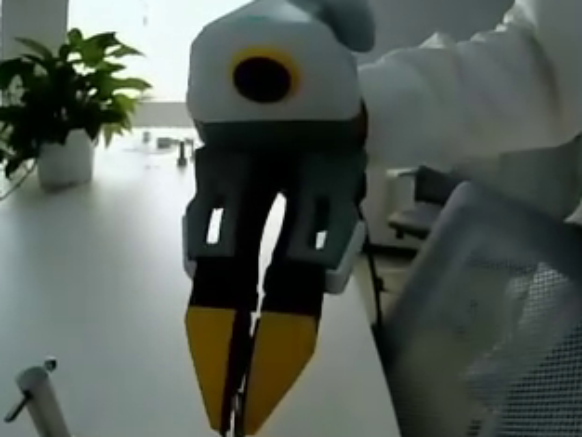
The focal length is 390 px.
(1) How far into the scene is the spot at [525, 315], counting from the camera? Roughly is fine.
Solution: 0.24 meters
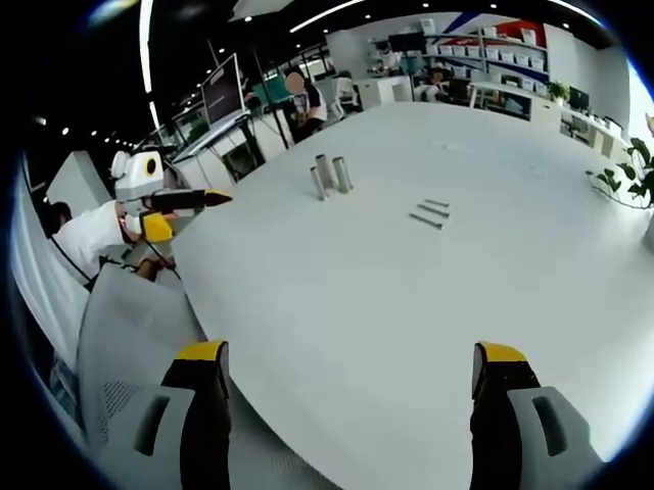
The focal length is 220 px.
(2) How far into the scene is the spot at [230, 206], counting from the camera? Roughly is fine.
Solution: 0.48 meters
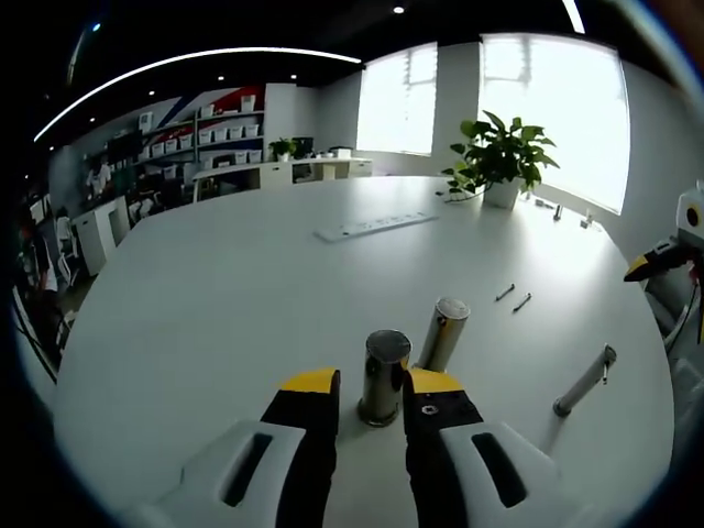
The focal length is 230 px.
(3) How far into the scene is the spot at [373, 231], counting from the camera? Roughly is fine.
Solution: 0.41 meters
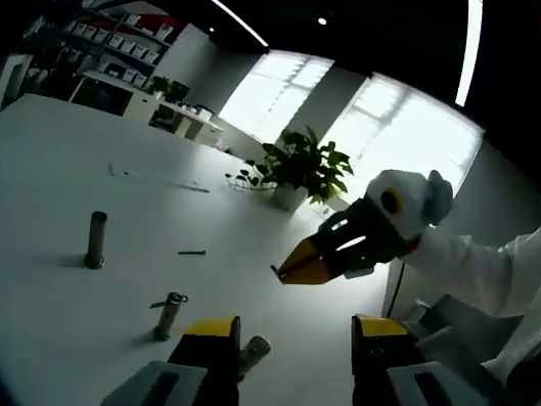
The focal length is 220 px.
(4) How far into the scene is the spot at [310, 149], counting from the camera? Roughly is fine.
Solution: 0.91 meters
